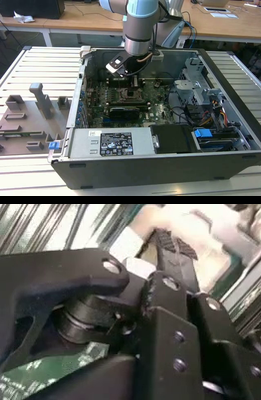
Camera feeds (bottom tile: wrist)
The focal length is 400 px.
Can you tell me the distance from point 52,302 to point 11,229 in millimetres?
76

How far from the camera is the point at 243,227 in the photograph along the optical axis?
0.499 ft

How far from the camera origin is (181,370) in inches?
3.31

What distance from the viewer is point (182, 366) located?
85 mm

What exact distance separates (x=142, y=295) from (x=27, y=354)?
0.124 feet

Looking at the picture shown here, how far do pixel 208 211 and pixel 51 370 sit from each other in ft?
0.354

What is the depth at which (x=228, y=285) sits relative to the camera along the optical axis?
16.3 centimetres

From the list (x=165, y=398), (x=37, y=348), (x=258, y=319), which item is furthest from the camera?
(x=258, y=319)

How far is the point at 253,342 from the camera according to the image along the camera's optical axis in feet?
0.386

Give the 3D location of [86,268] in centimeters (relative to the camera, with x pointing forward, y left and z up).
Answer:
(10.6, 1.2, 0.9)

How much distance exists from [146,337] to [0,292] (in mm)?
33

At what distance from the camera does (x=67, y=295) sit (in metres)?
0.098

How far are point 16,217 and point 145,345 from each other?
0.306 ft

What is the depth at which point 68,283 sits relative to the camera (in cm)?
9.7

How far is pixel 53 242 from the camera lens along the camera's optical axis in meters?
0.161

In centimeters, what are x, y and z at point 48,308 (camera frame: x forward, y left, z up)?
(9.6, 2.0, -0.2)

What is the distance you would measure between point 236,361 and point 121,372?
0.099 feet

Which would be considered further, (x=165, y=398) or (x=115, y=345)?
(x=115, y=345)

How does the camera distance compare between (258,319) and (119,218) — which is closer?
(119,218)

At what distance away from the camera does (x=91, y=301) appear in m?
0.105

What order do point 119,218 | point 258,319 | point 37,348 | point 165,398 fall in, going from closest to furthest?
1. point 165,398
2. point 37,348
3. point 119,218
4. point 258,319

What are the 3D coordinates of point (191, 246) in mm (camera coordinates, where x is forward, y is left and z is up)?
(154, -24, 22)

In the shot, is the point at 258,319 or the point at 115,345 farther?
the point at 258,319
